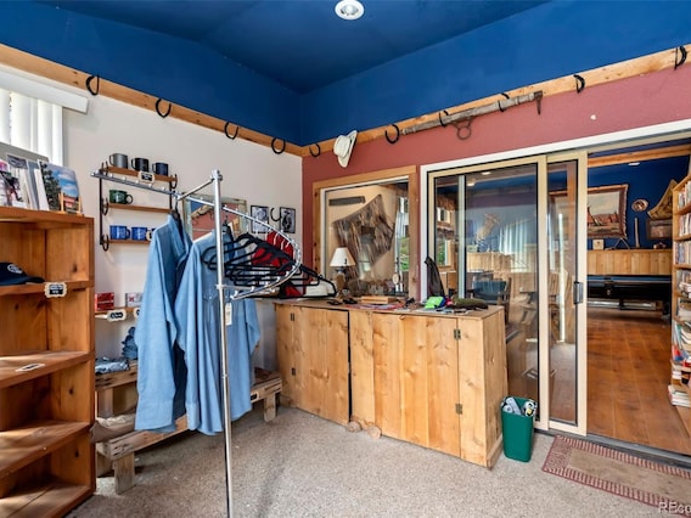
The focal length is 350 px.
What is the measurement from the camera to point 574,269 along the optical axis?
8.49 feet

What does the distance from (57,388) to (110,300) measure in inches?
23.3

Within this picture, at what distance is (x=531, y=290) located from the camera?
9.04 ft

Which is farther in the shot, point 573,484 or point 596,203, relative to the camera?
point 596,203

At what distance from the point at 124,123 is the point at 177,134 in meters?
0.39

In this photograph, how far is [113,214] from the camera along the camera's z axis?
248cm

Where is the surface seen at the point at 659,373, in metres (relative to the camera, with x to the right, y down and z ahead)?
(3.37, 1.23, 3.72)

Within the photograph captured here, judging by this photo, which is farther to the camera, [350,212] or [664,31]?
[350,212]

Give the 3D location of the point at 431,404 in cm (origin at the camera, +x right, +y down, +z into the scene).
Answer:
(59, 100, 241)

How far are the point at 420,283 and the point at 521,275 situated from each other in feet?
2.74

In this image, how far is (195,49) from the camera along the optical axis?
300 cm

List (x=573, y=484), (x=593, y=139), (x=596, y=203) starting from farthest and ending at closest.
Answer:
1. (x=596, y=203)
2. (x=593, y=139)
3. (x=573, y=484)

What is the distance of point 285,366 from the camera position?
3184 mm

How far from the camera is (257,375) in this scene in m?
3.03

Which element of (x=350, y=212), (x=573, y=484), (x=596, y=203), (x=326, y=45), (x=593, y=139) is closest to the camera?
(x=573, y=484)

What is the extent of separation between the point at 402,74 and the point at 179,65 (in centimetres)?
195

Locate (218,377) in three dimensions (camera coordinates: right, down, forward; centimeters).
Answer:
(-61, 57, 170)

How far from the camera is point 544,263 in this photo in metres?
2.66

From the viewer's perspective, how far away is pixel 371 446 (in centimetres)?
249

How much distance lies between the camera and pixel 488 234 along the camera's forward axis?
2940mm

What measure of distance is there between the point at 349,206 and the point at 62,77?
244 centimetres

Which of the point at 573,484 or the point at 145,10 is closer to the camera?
the point at 573,484

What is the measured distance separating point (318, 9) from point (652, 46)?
2.25m
